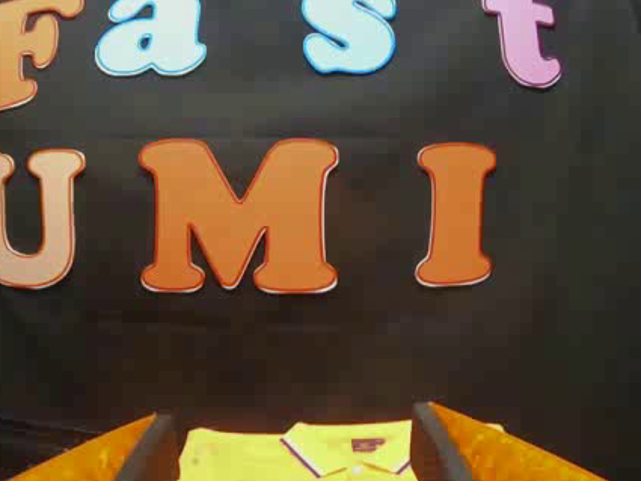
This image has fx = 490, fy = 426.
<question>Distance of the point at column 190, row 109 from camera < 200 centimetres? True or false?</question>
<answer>True</answer>
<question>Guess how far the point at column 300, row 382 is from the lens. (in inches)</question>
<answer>38.0 inches</answer>
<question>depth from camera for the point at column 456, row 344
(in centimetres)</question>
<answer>99.2 centimetres</answer>
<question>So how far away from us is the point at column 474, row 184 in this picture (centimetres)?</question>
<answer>98.2 centimetres</answer>
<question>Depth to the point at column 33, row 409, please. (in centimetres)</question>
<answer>92.8 centimetres</answer>
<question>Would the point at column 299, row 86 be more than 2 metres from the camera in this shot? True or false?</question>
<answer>False</answer>
